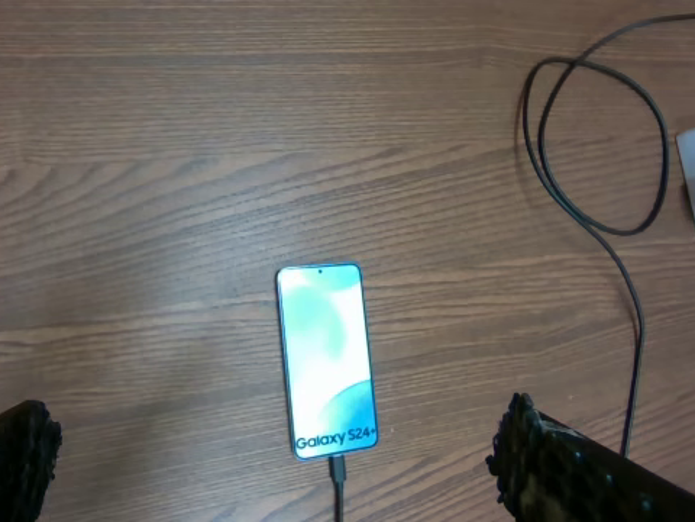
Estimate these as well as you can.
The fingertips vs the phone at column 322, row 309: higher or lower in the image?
The fingertips are lower in the image.
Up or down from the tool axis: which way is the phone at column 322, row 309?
In gripper coordinates, the vertical direction toward the phone at column 322, row 309 is down.
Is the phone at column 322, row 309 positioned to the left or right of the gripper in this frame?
From the hand's current position, the phone at column 322, row 309 is to the right.
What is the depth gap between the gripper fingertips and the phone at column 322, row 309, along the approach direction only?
In the pointing direction, the distance still to close between the jaws and the phone at column 322, row 309 is 0.270 m.
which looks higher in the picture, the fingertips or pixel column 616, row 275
Pixel column 616, row 275 is higher in the picture.
